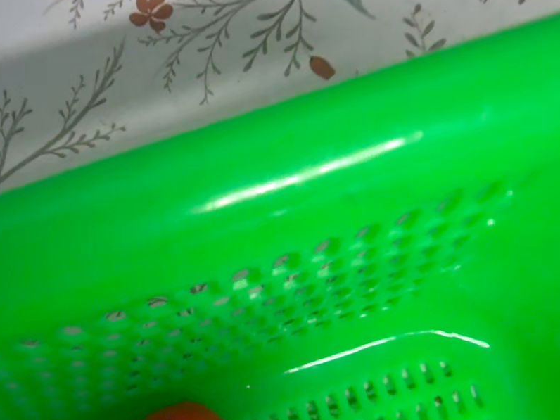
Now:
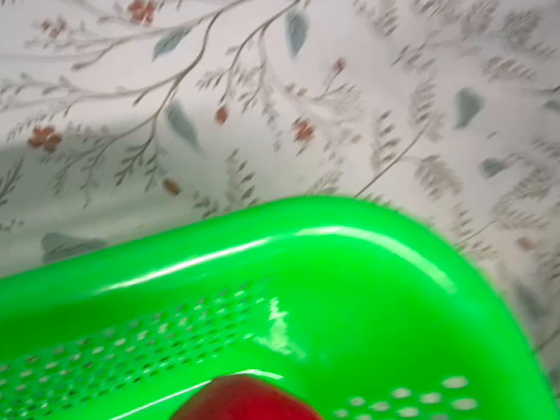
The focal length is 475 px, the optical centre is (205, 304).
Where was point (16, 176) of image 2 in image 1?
[116, 67]
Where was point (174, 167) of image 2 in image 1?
[326, 38]
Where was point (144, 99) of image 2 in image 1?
out of view
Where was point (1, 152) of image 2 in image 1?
[98, 35]
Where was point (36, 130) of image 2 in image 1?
[141, 2]
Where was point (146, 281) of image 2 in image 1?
[313, 177]
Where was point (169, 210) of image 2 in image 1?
hidden
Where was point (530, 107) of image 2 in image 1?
out of view
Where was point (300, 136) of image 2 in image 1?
out of view
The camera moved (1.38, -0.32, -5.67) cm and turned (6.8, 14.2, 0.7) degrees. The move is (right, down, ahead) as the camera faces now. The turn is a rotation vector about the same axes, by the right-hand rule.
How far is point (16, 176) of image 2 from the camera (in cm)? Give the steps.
Match in image 1: (116, 67)
Lens distortion: small, but non-square pixels can throw off triangulation
Depth: about 22.2 cm
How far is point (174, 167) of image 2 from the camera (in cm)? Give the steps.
Match in image 1: (326, 38)
Lens distortion: small, but non-square pixels can throw off triangulation
Depth: about 24.2 cm
